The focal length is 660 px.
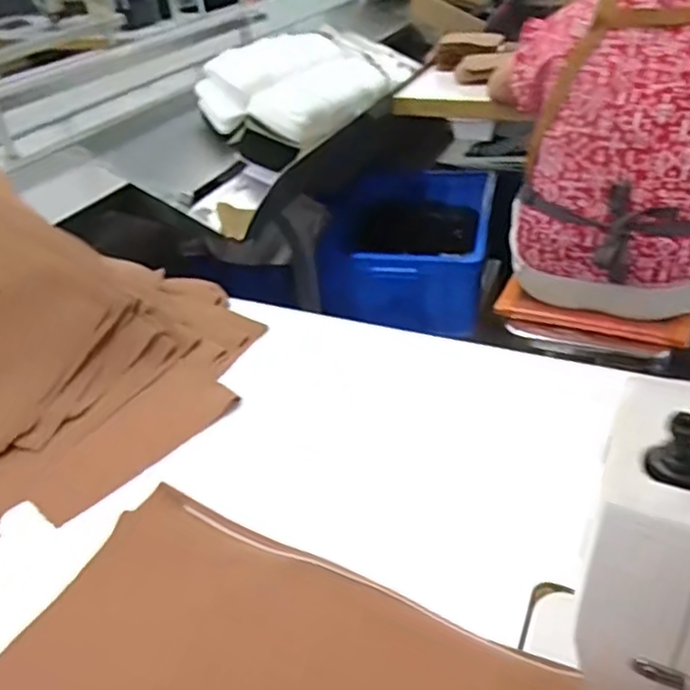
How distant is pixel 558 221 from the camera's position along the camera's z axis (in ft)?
3.466

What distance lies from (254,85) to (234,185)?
0.602ft

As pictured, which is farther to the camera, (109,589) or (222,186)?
(222,186)

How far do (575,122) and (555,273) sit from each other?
241 mm

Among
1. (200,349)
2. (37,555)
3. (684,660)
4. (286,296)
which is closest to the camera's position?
(684,660)

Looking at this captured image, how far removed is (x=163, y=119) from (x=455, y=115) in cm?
59.2

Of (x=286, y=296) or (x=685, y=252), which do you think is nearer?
(x=685, y=252)

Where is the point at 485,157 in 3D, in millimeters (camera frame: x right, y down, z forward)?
(403, -538, 1886)

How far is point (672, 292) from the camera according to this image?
1.097 m

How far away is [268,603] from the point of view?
414mm

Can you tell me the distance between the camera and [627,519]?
0.659 ft

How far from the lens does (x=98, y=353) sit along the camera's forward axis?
608 millimetres

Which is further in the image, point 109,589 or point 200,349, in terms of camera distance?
point 200,349

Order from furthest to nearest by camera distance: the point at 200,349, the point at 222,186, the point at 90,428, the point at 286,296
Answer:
the point at 286,296 > the point at 222,186 > the point at 200,349 > the point at 90,428

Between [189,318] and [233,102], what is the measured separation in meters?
0.654

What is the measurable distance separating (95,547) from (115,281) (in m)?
0.283

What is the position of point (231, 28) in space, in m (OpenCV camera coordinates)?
(-0.261, -0.727, 1.513)

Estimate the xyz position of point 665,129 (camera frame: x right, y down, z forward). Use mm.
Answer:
(461, -310, 950)

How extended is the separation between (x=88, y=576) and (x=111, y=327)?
0.803ft

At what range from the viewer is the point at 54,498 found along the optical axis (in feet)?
1.729

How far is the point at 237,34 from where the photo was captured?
150.4 centimetres

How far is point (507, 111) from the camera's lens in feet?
4.321

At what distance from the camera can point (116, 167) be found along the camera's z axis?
1.156 metres
